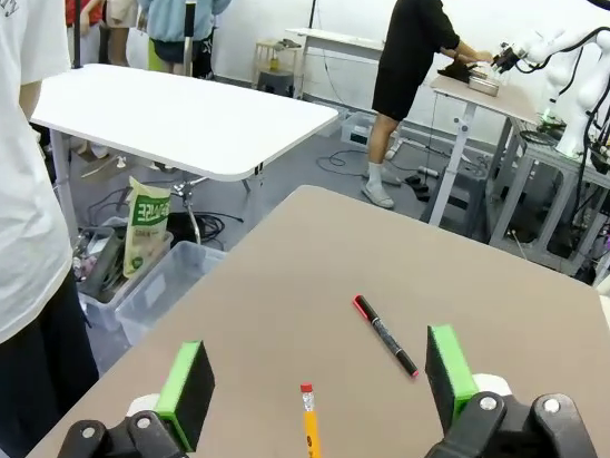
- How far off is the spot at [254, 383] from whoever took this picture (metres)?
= 0.392
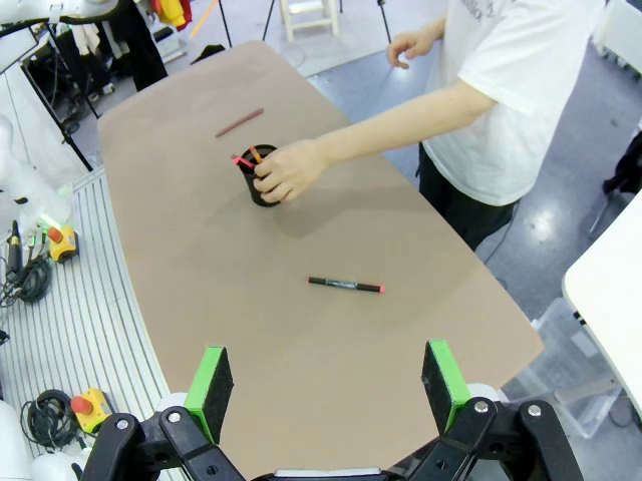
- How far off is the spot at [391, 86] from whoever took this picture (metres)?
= 2.287
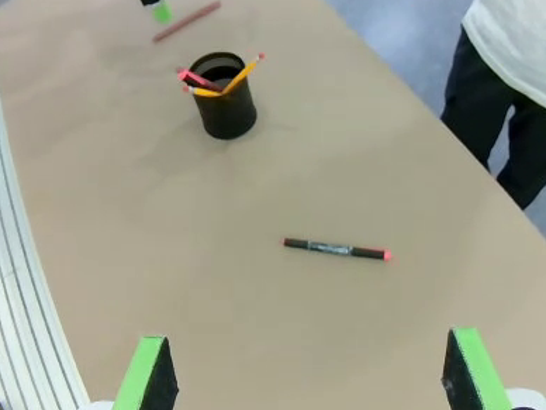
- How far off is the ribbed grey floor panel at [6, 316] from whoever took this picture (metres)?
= 0.801
